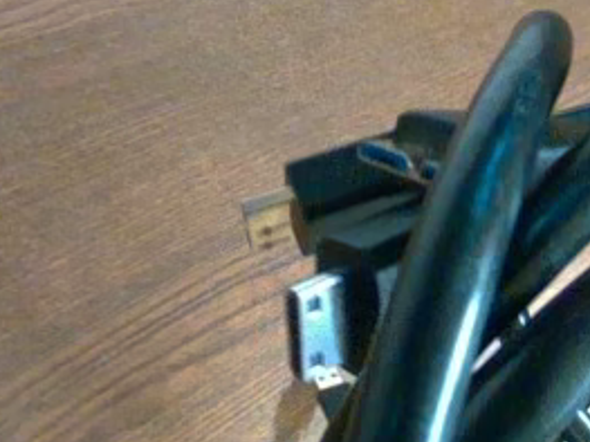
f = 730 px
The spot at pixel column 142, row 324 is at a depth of 30.1 centimetres.
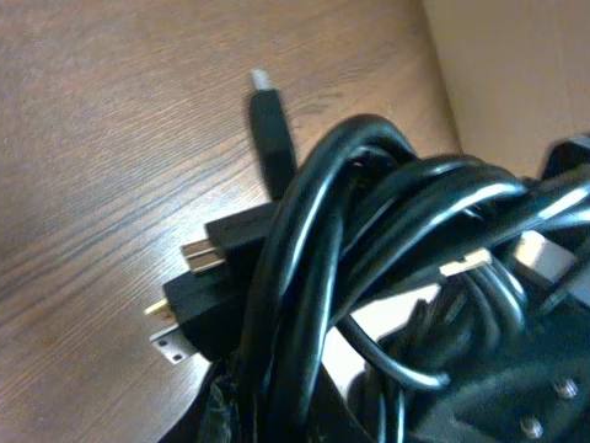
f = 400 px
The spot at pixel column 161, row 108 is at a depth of 27.6 centimetres.
